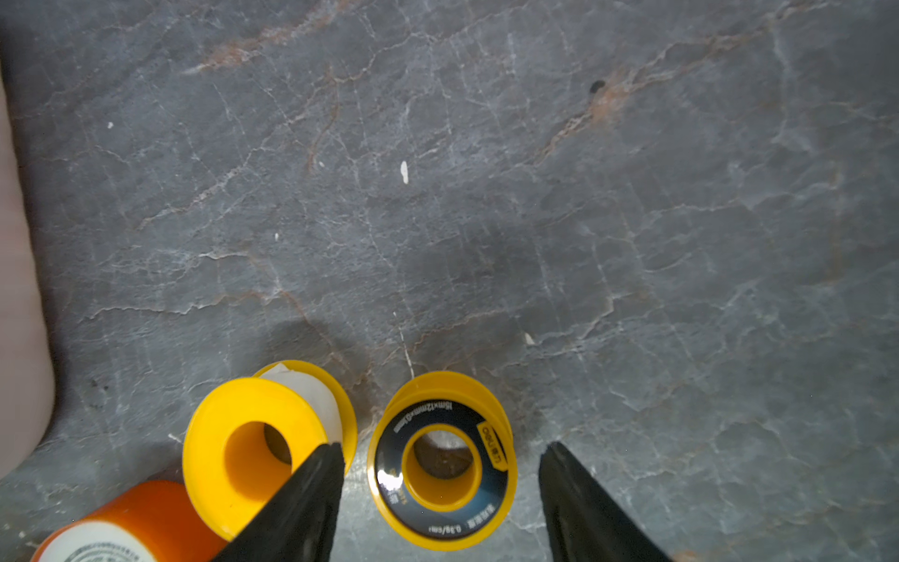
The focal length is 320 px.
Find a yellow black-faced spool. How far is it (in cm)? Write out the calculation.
Position in the image: (441, 513)
Edges: (367, 473), (513, 450)
Apparent size = sqrt((513 - 367)^2 + (473 - 450)^2) = 148 px
Physical size: about 5.3 cm
Distance from the camera = focal length * physical size / apparent size = 320 * 5.3 / 148 = 11.5 cm
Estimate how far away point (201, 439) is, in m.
0.116
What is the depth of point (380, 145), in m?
0.134
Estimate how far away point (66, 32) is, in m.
0.150
